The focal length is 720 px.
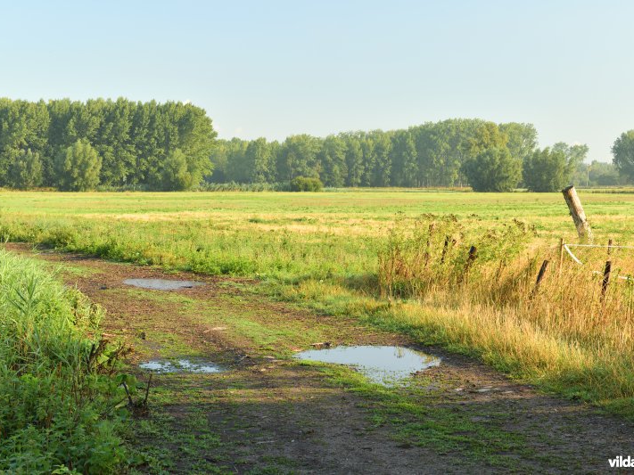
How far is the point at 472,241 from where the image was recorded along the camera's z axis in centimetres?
1770

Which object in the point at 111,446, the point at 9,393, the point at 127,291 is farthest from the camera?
the point at 127,291

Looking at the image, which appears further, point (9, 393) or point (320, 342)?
point (320, 342)

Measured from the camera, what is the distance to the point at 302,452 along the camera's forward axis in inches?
254

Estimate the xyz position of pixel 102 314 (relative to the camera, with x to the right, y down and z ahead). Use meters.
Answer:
(-3.44, 1.23, 11.65)

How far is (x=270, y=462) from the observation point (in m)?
6.23

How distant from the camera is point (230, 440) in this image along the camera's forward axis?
267 inches

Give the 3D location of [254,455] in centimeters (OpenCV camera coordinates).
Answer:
(-55, 192, 638)

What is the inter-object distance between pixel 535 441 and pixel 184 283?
1238cm

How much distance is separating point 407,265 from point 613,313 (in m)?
5.51

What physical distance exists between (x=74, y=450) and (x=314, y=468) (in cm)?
198

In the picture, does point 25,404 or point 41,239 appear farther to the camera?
point 41,239

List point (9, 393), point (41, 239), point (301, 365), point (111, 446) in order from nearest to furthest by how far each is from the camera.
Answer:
1. point (111, 446)
2. point (9, 393)
3. point (301, 365)
4. point (41, 239)

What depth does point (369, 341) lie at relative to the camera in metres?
11.6

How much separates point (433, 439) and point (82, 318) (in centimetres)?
642

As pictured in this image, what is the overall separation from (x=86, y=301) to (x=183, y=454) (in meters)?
7.86

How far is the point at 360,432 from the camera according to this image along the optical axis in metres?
7.00

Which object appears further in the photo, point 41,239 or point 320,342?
point 41,239

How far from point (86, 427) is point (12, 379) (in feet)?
4.14

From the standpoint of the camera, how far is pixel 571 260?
13144mm

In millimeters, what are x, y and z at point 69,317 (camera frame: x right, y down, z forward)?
(-3512, 1137, 10273)

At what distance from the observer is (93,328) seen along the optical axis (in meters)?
11.1

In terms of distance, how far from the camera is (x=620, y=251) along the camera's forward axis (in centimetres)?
1372
